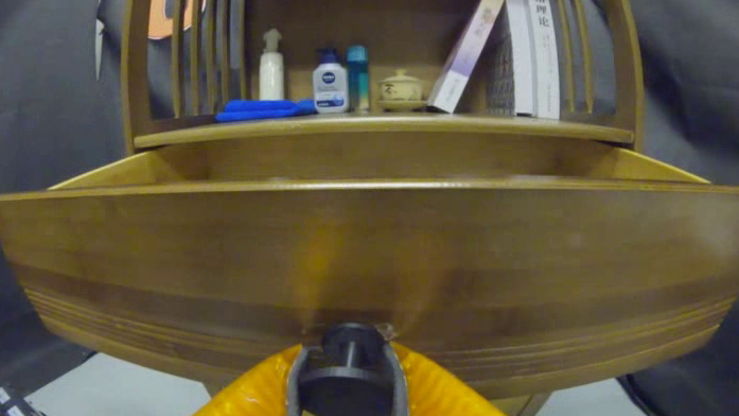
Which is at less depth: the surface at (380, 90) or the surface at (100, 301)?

surface at (100, 301)

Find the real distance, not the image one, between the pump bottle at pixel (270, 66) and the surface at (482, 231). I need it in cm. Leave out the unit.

56.8

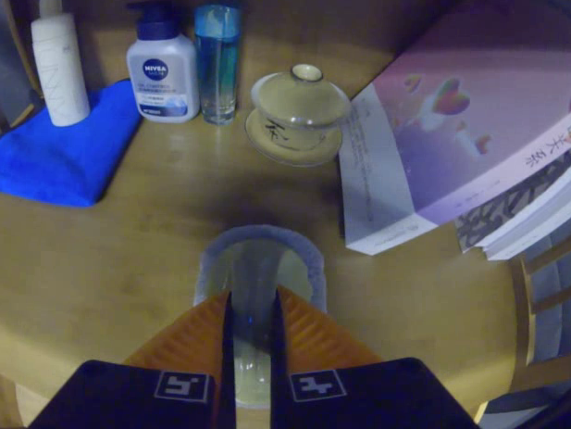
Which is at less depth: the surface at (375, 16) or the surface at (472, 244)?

surface at (375, 16)

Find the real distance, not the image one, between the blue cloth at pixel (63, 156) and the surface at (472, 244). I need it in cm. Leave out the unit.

36.2

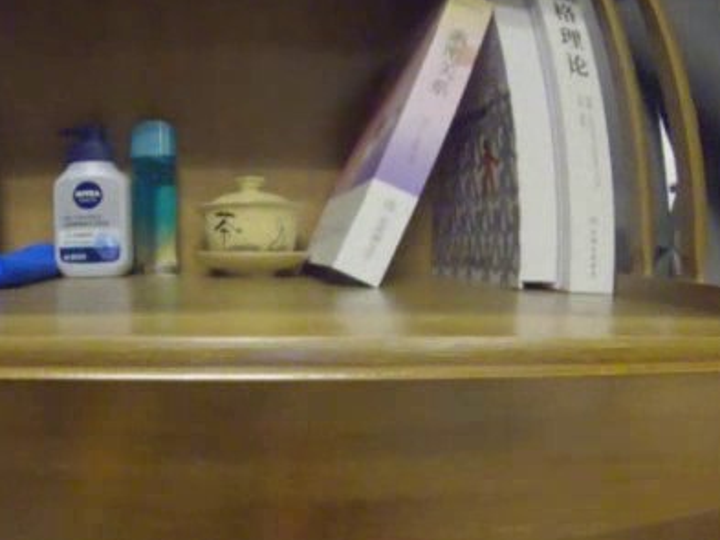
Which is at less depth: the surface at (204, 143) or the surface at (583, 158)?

surface at (583, 158)

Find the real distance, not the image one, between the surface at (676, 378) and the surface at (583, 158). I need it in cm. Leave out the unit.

23.2

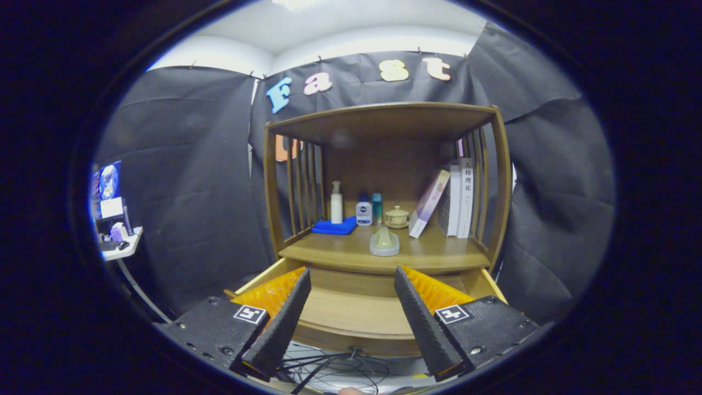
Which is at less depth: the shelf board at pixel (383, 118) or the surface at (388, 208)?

shelf board at pixel (383, 118)

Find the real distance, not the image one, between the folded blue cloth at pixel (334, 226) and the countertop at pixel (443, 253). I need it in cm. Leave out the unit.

36.4

